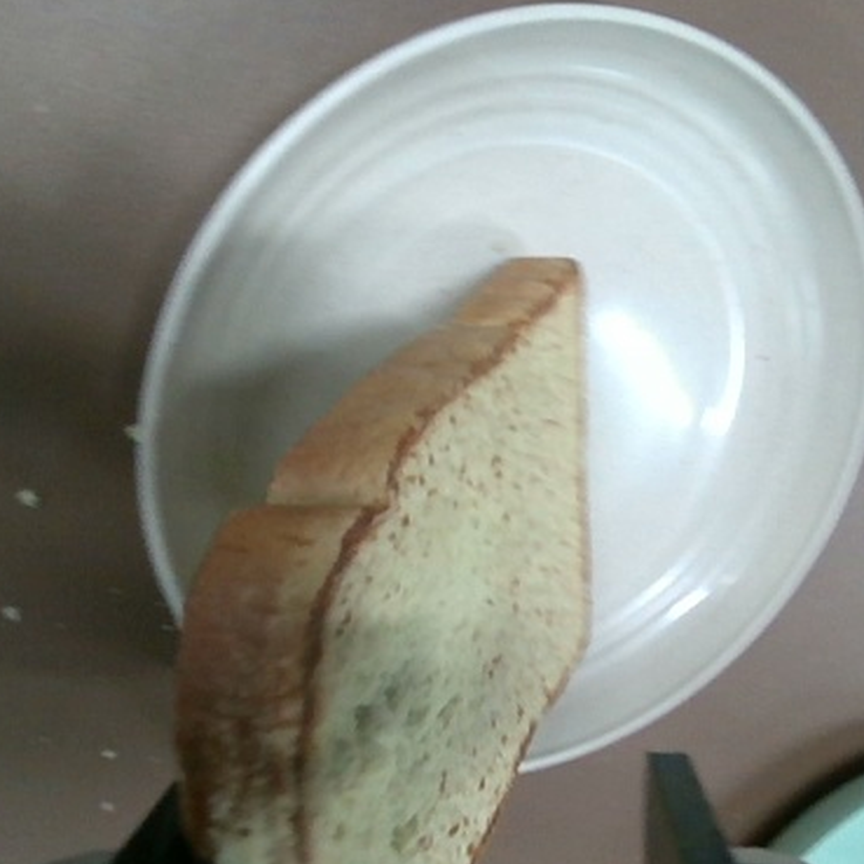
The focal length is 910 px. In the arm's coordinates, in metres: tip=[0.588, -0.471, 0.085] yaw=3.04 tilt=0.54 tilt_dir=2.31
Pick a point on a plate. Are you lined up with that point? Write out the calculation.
Plate: pixel (773, 251)
Where the gripper would land: (442, 788)
Offset right in the picture ~ 0.128 m
Offset up in the picture ~ 0.068 m
Picture right, in the arm's axes = (cos(yaw), sin(yaw)) = (cos(3.04), sin(3.04)) = (-0.995, 0.101)
Picture up, in the arm's axes = (-sin(yaw), cos(yaw)) = (-0.101, -0.995)
Move = offset right * picture right + offset up * picture up = 0.128 * (-0.995, 0.101) + 0.068 * (-0.101, -0.995) = (-0.134, -0.055) m
New position = tip + move = (0.588, -0.471) + (-0.134, -0.055) = (0.454, -0.526) m
Length of the move = sqrt((-0.134)**2 + (-0.055)**2) = 0.145 m
Lined up (within 0.02 m)? 0.145 >= 0.02, so no
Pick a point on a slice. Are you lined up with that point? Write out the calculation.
Slice: pixel (401, 649)
Where the gripper would land: (442, 788)
Offset right in the picture ~ -0.008 m
Offset up in the picture ~ 0.041 m
Picture right, in the arm's axes = (cos(yaw), sin(yaw)) = (cos(3.04), sin(3.04)) = (-0.995, 0.101)
Picture up, in the arm's axes = (-sin(yaw), cos(yaw)) = (-0.101, -0.995)
Move = offset right * picture right + offset up * picture up = -0.008 * (-0.995, 0.101) + 0.041 * (-0.101, -0.995) = (0.004, -0.042) m
New position = tip + move = (0.588, -0.471) + (0.004, -0.042) = (0.592, -0.513) m
Length of the move = sqrt(0.004**2 + (-0.042)**2) = 0.042 m
Lined up (within 0.02 m)? 0.042 >= 0.02, so no
